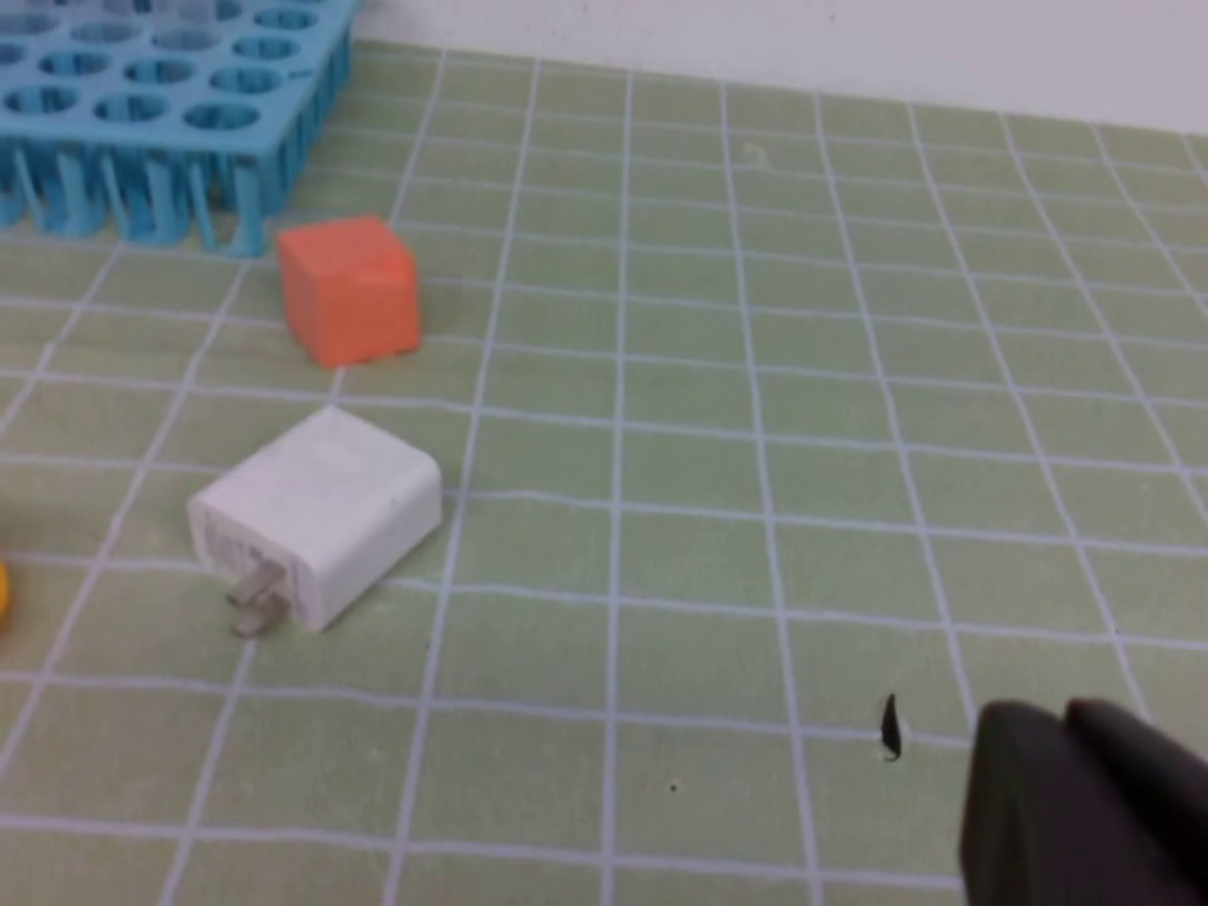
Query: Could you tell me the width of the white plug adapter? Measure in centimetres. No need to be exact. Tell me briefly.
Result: 6 centimeters wide.
